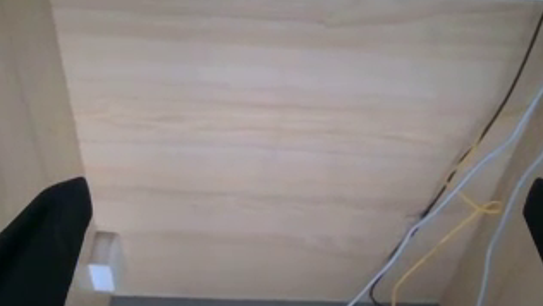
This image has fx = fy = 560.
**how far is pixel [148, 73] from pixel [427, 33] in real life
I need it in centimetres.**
Taking depth into account, pixel [427, 33] and pixel [148, 73] are 40.2 cm apart.

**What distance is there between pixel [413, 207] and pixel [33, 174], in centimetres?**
A string stretched from pixel [413, 207] to pixel [33, 174] would measure 64.9 cm.

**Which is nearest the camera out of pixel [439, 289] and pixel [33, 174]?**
Between pixel [439, 289] and pixel [33, 174], the one more in the foreground is pixel [33, 174].

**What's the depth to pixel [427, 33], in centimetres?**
From where the picture was taken, pixel [427, 33] is about 84.4 cm away.

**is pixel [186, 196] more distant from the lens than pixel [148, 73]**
Yes.

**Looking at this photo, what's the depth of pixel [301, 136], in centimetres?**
Pixel [301, 136] sits 94.6 cm from the camera.

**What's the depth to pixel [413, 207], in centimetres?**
Pixel [413, 207] appears at a camera distance of 105.6 cm.

